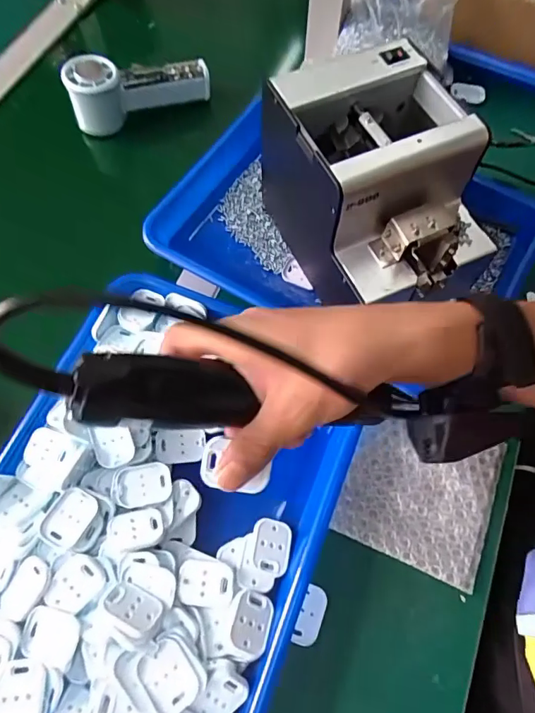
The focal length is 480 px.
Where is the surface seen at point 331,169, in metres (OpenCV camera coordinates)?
(0.043, -0.126, 0.324)

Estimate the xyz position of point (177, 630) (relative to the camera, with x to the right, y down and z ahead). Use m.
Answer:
(-0.061, 0.184, 0.323)

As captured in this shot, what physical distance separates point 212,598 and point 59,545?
11.3 cm

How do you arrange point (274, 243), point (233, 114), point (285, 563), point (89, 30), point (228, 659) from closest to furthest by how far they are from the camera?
point (228, 659)
point (285, 563)
point (274, 243)
point (233, 114)
point (89, 30)

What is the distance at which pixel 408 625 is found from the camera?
1.164ft

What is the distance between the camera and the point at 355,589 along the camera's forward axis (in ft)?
1.180

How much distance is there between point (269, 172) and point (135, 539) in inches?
12.94

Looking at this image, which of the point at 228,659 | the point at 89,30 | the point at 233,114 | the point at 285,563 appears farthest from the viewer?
the point at 89,30

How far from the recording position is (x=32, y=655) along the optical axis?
31.3 cm

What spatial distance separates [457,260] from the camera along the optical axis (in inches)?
14.77

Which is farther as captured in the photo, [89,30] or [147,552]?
[89,30]

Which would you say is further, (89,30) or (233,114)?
(89,30)

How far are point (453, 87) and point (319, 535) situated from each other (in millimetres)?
535

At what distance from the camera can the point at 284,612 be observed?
0.339 meters

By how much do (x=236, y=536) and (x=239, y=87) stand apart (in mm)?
1008

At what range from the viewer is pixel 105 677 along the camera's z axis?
0.304m

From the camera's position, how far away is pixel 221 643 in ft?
1.072

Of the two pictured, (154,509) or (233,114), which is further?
(233,114)

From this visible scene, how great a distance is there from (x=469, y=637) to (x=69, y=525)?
0.993ft

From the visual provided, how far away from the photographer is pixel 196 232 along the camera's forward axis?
0.477 m

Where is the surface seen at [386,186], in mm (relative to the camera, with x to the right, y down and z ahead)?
(84, -120, 338)

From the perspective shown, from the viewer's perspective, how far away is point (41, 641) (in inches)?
12.36

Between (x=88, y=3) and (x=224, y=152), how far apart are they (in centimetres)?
32.1
